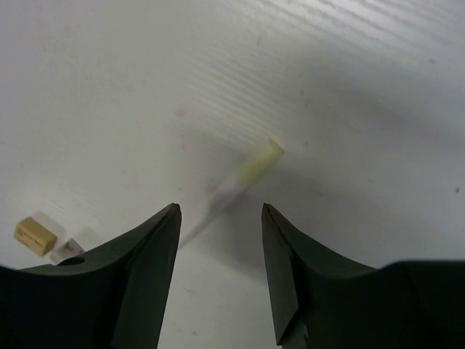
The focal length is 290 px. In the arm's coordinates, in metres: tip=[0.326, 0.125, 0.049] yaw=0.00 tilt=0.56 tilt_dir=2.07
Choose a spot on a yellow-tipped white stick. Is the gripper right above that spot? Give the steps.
Yellow-tipped white stick: at (247, 169)
Going straight down, the gripper lands at: (239, 184)
Offset right in the image ≈ 0.005 m
Offset up in the image ≈ 0.011 m
Image right, in the arm's axes = (cos(yaw), sin(yaw)) = (cos(0.00), sin(0.00)) = (1.000, 0.000)
Image up, in the arm's axes = (-sin(yaw), cos(yaw)) = (0.000, 1.000)
Move = offset right × image right + offset up × image up = 0.005 × (1.000, 0.000) + 0.011 × (0.000, 1.000) = (0.005, 0.011) m
Target = tip + move = (0.326, 0.125) + (0.005, 0.011) = (0.331, 0.136) m
Length of the move = √(0.005² + 0.011²) = 0.012 m
Lined up (within 0.02 m)? 0.012 < 0.02, so yes
